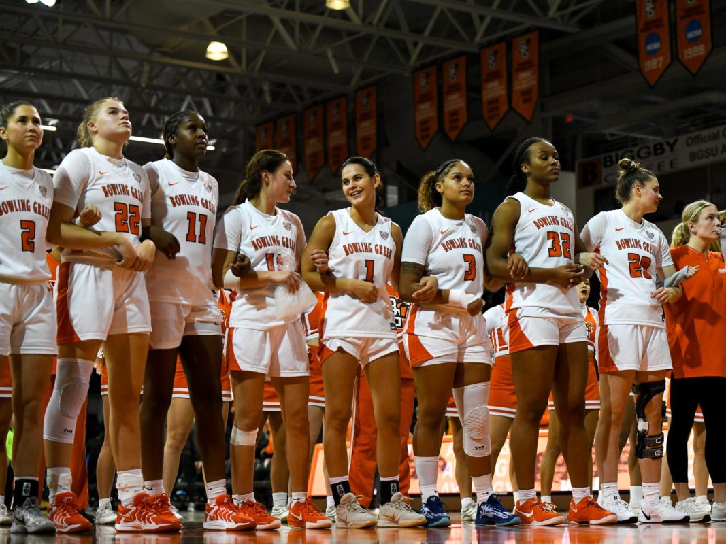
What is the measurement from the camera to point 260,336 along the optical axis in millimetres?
4836

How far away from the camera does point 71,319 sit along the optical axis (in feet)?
14.2

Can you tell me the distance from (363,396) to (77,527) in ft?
8.59

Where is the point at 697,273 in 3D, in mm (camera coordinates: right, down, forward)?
(1948, 6, 5756)

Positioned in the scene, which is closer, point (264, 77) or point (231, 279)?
point (231, 279)

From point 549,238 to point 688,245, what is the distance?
126 cm

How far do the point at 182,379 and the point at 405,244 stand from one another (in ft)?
5.99

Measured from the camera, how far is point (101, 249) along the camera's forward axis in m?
4.39

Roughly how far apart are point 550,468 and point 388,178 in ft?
47.0

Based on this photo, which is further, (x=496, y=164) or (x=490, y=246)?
(x=496, y=164)

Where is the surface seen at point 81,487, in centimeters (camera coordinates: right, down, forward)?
(-171, 132, 606)

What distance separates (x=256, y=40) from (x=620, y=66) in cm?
615

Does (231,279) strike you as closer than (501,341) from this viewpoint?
Yes

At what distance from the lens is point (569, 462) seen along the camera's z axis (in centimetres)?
513

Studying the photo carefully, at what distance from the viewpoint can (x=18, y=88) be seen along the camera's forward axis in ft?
63.3

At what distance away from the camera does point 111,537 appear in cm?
398

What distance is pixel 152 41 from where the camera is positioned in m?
16.4

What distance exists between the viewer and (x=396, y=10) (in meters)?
16.1

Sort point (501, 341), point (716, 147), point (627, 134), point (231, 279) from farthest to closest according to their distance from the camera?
point (627, 134) → point (716, 147) → point (501, 341) → point (231, 279)

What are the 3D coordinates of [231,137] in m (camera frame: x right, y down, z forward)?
(-2.76, -2.83, 20.88)

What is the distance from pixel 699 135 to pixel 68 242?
13323 mm

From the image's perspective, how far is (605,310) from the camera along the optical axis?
558 cm

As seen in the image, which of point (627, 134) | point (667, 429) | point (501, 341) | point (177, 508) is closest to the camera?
point (501, 341)
